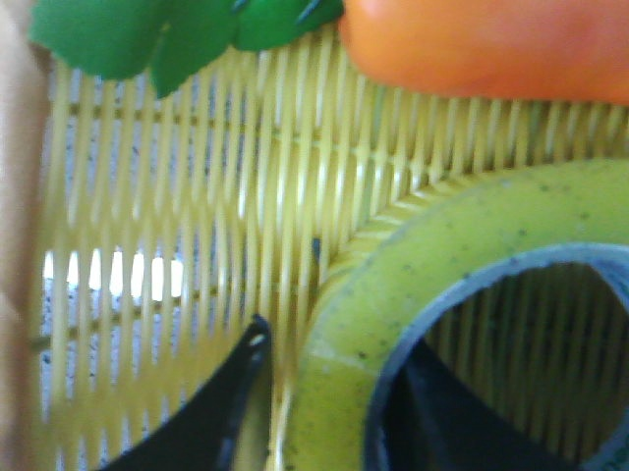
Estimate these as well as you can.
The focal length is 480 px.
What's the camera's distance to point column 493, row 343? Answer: approximately 0.144 meters
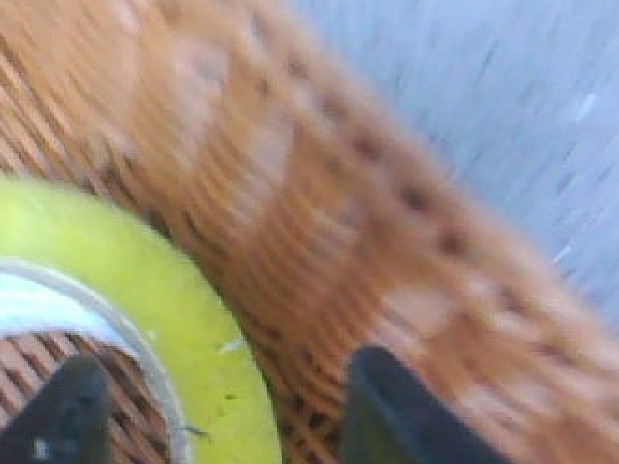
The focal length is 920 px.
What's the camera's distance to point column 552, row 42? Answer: approximately 0.238 meters
